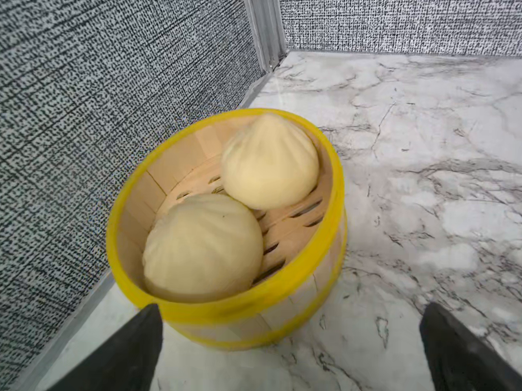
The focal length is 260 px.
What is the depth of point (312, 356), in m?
0.162
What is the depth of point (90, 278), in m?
0.256
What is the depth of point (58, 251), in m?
0.230
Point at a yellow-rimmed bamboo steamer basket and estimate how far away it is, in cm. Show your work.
Pixel: (333, 170)
Opposite edges: (172, 327), (301, 117)
Span in the image = √((301 - 172)² + (327 - 117)²) = 246 px
Real span ≈ 15.0 cm
Distance = focal length × real span / span in the image = 260 × 15.0 / 246 = 15.9 cm
